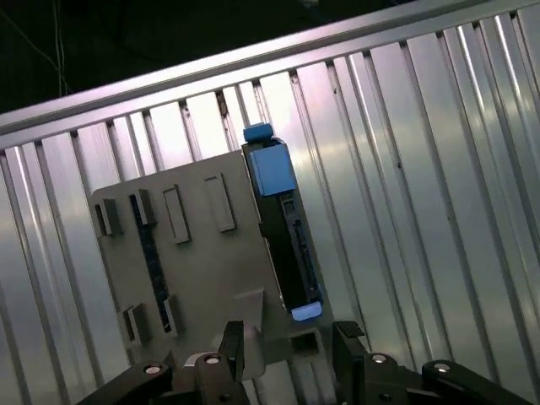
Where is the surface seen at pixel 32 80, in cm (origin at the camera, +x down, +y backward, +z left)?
(-45.2, -119.0, 84.7)

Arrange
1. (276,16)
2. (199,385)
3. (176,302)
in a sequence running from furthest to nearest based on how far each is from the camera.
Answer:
1. (276,16)
2. (176,302)
3. (199,385)

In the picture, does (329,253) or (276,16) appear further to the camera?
(276,16)

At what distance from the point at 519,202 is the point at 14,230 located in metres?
0.53

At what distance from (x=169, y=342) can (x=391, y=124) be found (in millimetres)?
320

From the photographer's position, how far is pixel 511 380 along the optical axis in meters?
0.34

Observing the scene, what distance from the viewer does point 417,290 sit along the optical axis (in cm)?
34.5

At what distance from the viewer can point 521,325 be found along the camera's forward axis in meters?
0.34

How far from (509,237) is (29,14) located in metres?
1.57

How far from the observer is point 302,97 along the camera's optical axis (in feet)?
1.16

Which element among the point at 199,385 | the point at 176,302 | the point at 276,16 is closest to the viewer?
the point at 199,385

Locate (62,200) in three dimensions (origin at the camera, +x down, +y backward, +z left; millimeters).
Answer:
(-6, -351, 217)

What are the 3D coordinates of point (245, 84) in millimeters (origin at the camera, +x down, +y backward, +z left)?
(-127, -350, 23)

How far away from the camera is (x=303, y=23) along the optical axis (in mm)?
1166

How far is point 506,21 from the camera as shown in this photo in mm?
348

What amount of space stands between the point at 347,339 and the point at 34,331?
361 mm

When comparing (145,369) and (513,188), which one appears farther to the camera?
(513,188)

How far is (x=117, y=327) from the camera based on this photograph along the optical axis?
348 mm

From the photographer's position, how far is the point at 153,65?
117.5 centimetres

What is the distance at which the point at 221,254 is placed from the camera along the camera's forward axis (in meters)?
0.34

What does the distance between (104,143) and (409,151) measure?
320 millimetres

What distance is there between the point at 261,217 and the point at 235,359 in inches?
3.39

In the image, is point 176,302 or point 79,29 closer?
point 176,302
